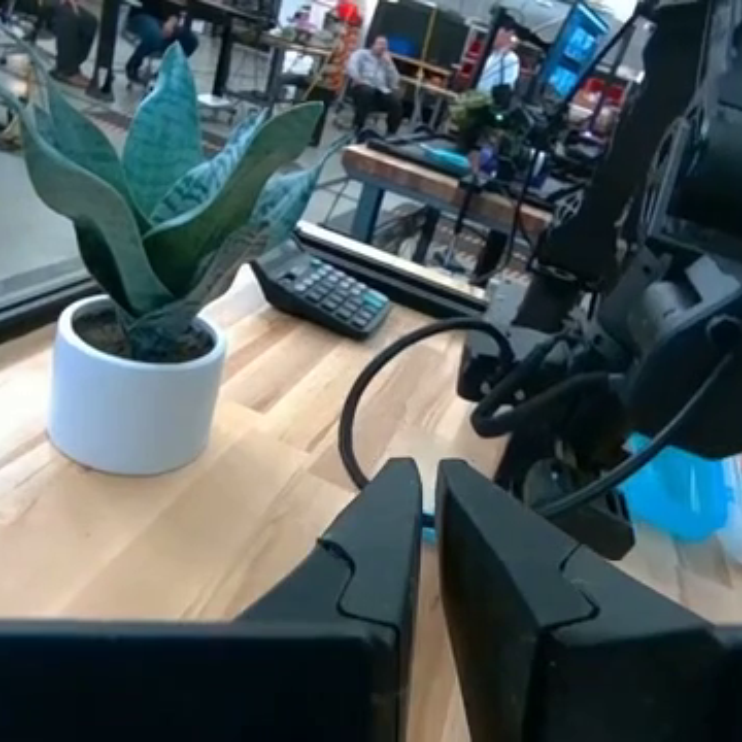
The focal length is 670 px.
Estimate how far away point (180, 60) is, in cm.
41.3
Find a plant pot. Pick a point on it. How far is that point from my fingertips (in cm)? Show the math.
Where the fingertips would meet: pixel (439, 494), depth ≈ 11.0 cm
Plant pot: pixel (132, 409), depth ≈ 37.4 cm
Ahead = object depth - fingertip depth = 37.4 - 11.0 = 26.4 cm
Right of the fingertips ≈ -14.7 cm
Down from the fingertips ≈ -0.1 cm
Distance = sqrt(ahead^2 + right^2 + down^2) = sqrt(26.4^2 + (-14.7)^2 + (-0.1)^2) = 30.2 cm
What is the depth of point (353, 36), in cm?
420.2
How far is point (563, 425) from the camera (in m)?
0.37
